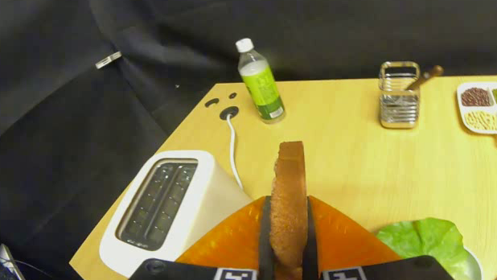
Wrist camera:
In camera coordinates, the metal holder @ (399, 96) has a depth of 41.4 cm.
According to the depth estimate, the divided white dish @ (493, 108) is 33.1 cm from the camera.
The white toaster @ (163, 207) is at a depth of 27.6 cm.
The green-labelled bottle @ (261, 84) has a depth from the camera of 53.6 cm.
